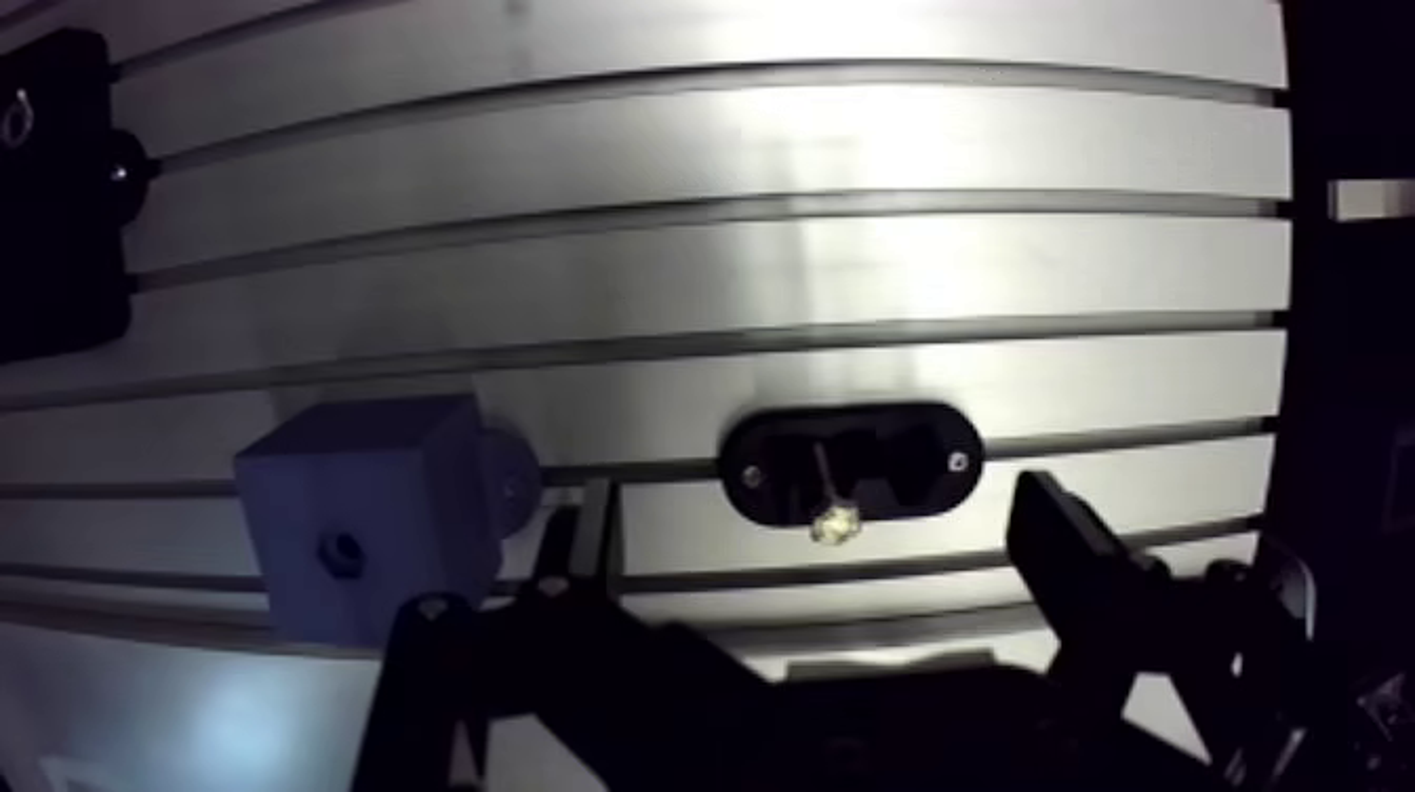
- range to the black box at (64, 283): 29.9 centimetres
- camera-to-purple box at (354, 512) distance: 25.4 centimetres
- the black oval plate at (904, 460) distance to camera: 29.0 centimetres
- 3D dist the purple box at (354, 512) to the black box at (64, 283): 21.0 centimetres
